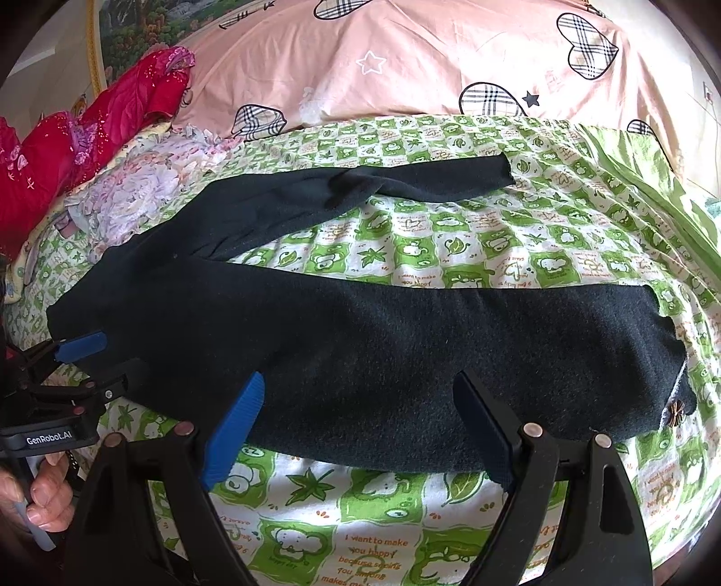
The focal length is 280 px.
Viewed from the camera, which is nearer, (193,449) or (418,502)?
(193,449)

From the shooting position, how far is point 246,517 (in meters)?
0.10

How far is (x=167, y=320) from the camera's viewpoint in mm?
215

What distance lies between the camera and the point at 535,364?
13.2 centimetres

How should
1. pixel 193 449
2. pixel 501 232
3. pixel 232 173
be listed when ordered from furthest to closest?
pixel 232 173, pixel 501 232, pixel 193 449

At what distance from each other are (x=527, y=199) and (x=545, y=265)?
0.14 meters

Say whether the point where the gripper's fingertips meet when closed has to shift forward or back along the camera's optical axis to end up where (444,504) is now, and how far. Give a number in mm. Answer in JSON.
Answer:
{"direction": "back", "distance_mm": 30}

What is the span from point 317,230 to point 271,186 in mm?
92

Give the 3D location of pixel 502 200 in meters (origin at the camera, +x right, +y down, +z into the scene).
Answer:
(0.178, -0.118, 0.292)

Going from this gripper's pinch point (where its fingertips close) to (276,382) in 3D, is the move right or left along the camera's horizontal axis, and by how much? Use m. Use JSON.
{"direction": "left", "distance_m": 0.051}

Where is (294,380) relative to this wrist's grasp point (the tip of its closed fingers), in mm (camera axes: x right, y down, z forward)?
(-40, 14, 31)

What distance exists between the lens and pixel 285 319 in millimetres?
196

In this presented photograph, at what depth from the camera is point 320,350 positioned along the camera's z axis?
0.17 meters

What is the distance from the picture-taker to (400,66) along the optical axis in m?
0.42

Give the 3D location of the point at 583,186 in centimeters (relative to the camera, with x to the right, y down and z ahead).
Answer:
(31.3, -15.3, 26.4)

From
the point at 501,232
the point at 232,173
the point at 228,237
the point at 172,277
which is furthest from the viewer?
the point at 232,173

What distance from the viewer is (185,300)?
0.23 m

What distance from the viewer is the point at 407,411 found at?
134 millimetres

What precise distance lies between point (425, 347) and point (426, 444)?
6.1 cm

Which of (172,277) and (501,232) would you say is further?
(172,277)

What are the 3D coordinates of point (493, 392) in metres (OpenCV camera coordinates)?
(0.073, 0.051, 0.130)

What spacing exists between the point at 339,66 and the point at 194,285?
1.715 feet

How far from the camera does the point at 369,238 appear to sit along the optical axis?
0.886 feet

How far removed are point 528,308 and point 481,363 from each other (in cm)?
4.9

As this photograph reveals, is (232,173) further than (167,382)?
Yes

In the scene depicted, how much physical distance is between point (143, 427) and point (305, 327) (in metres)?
0.15

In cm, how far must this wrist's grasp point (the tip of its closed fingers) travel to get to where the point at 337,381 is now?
3.3
